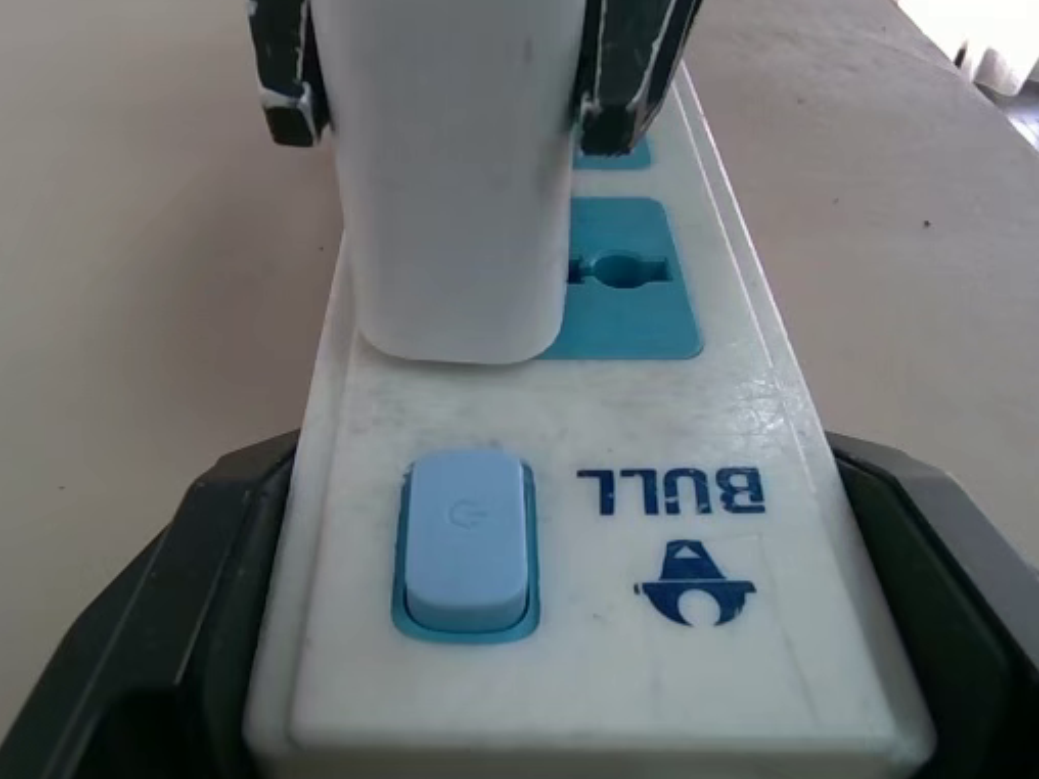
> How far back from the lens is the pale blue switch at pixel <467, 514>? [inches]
About 3.0 inches
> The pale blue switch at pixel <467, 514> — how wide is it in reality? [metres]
About 0.012 metres
